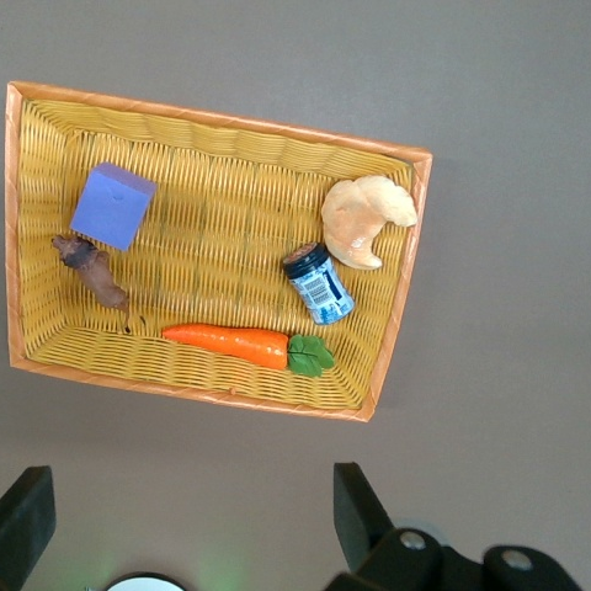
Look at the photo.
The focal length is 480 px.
Which way should the camera pan to push the purple cube seen at (116, 197) further from the centre of the view, left or right? right
When grasped by the same hand, would the purple cube seen at (116, 197) stick out less far from the fingers than the basket seen at (244, 184)? yes
After a vertical flip (top swapped with bottom), which half of the image would the purple cube seen at (116, 197) be in, right or left? left
